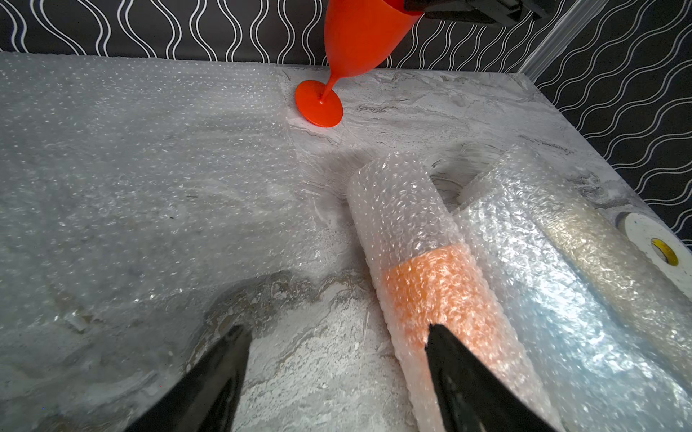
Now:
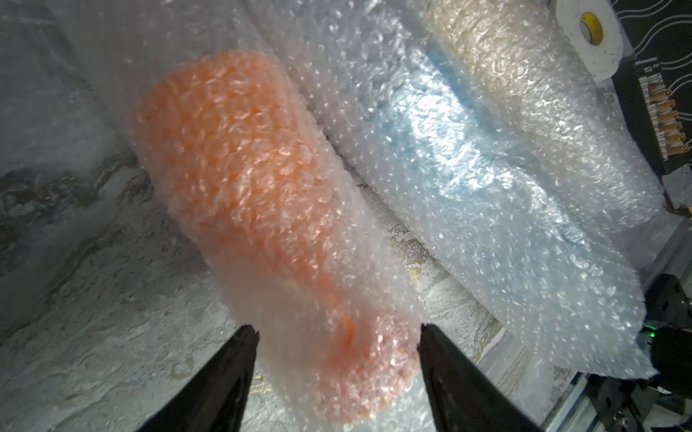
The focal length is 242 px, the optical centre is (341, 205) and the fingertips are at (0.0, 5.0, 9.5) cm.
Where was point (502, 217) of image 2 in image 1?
[647, 404]
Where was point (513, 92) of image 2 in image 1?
[622, 297]
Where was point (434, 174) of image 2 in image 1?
[578, 347]
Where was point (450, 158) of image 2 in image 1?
[591, 338]
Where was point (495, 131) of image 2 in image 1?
[623, 326]
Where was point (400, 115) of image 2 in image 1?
[550, 298]
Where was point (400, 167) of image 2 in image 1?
[548, 334]
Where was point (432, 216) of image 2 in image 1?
[576, 386]
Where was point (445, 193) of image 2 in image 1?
[589, 366]
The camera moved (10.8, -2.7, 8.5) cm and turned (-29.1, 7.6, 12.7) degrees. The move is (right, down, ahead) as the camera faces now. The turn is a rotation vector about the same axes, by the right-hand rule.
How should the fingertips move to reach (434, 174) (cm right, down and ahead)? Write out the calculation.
Same point in image 1: (578, 347)
Lens distortion: small
Corrected for the turn = (578, 347) rotated by (29.1, -7.6, -12.7) degrees = (513, 165)
Shift in x = 513 - 434 = 79 px
Pixels from centre = 513 - 341 = 172 px
Depth = (focal length × move right - pixels from centre × move ahead) / shift = (242 × 10.8 - 172 × 8.5) / 79 = (2613.6 - 1462) / 79 = 1151.6 / 79 = 14.6 cm
Right of the camera = (x - centre x) × depth / focal length = (434 - 341) × 14.6 / 242 = 5.6 cm
Down from the camera = (y - centre y) × depth / focal length = (174 - 205) × 14.6 / 242 = -1.9 cm
Offset = (right, down, depth) - fingertips = (5.6, -1.9, 14.6) - (0.0, 5.0, 9.5) = (5.6, -6.9, 5.1) cm
Would the fingertips close on that exact spot? no
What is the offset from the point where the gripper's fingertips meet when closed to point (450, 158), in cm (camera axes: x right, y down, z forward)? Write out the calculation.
Same point in image 1: (591, 338)
Lens distortion: small
Corrected for the turn = (591, 338) rotated by (29.1, -7.6, -12.7) degrees = (524, 155)
Shift in x = 524 - 450 = 74 px
Pixels from centre = 524 - 341 = 183 px
Depth = (focal length × move right - pixels from centre × move ahead) / shift = (242 × 10.8 - 183 × 8.5) / 74 = (2613.6 - 1555.5) / 74 = 1058.1 / 74 = 14.3 cm
Right of the camera ≈ 6.4 cm
Down from the camera ≈ -2.6 cm
Offset = (right, down, depth) - fingertips = (6.4, -2.6, 14.3) - (0.0, 5.0, 9.5) = (6.4, -7.6, 4.8) cm
Would the fingertips close on that exact spot? no
